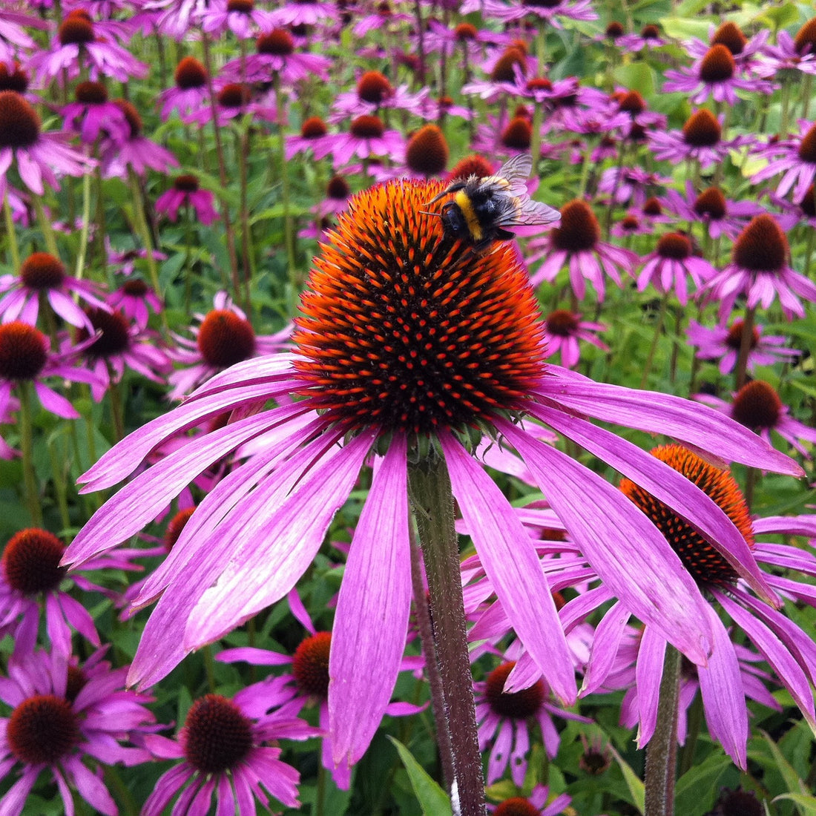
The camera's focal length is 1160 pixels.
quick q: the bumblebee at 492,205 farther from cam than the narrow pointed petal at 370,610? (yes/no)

Yes

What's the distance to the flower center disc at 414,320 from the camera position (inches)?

The depth is 6.6 inches.

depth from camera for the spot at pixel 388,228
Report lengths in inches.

6.9 inches, roughly.

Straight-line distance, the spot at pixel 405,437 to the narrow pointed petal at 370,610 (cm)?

About 3.0 centimeters.

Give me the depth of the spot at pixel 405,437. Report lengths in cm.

Approximately 15.9 centimeters.

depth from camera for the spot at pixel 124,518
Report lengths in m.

The spot at pixel 124,518 sits about 0.155 meters away.

